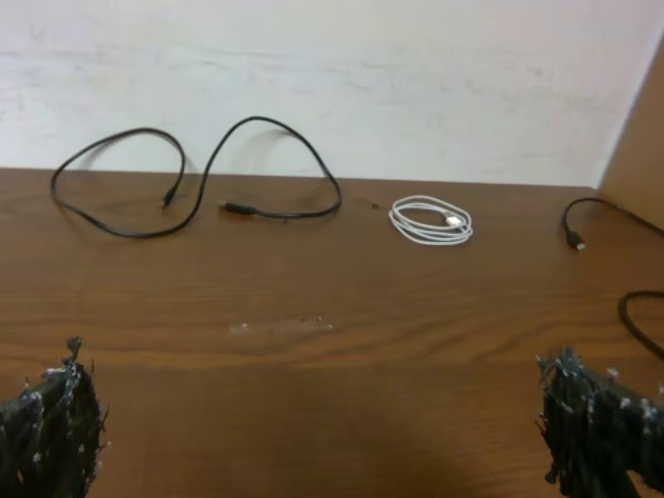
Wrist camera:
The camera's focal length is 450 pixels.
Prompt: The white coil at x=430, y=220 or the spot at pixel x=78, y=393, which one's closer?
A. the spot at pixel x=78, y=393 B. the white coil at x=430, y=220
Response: A

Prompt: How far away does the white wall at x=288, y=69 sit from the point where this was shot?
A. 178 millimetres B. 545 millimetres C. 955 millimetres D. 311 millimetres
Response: B

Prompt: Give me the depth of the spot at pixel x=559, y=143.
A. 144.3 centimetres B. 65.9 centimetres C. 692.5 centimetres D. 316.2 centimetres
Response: B

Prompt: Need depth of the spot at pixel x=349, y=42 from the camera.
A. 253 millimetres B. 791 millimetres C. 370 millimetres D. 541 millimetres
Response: D

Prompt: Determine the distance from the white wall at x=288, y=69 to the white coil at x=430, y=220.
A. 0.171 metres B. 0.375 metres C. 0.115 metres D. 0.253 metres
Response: D

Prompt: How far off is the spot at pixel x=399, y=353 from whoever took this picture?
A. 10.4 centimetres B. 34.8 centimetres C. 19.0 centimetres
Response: B

